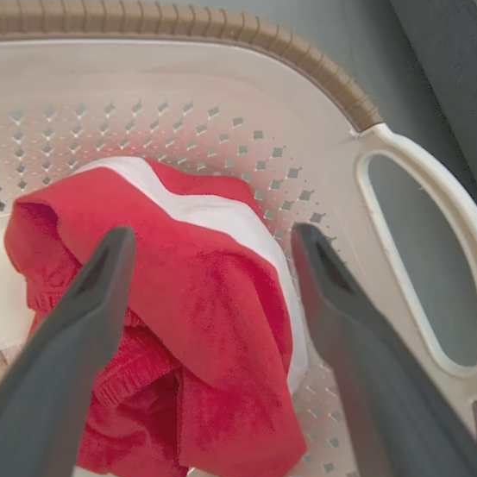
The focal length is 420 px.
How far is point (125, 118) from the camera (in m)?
0.204
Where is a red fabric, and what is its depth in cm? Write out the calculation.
Pixel: (191, 404)
Opposite edges: (110, 170), (211, 472)
Apparent span = sqrt((211 - 110)^2 + (472 - 170)^2) = 318 px
Physical span ≈ 14.3 cm
Distance = focal length * physical span / apparent span = 420 * 14.3 / 318 = 18.9 cm
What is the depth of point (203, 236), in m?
0.173
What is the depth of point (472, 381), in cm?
15.6
